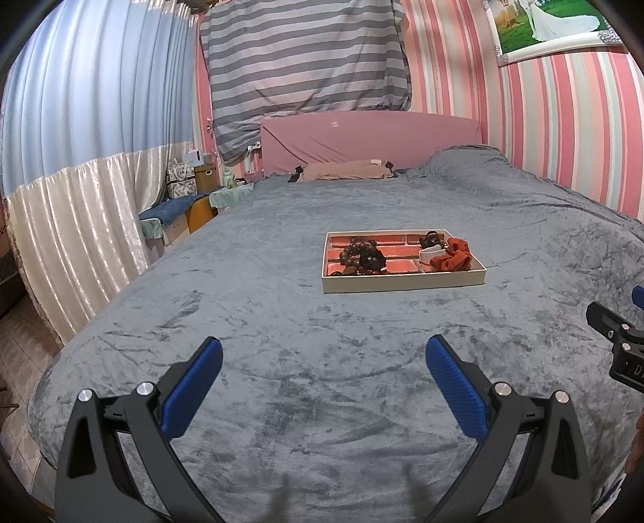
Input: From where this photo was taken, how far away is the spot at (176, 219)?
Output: 1.71 m.
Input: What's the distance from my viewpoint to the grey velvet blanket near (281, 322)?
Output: 0.40 m.
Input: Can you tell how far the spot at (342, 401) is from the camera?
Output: 0.26 m.
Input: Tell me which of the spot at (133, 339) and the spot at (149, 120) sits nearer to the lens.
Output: The spot at (133, 339).
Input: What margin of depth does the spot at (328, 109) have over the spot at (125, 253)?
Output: 0.61 m.
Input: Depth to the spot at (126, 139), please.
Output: 1.23 m.
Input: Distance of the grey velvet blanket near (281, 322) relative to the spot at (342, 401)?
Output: 0.18 m.
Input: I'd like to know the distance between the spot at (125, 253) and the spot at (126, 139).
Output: 0.86 m.
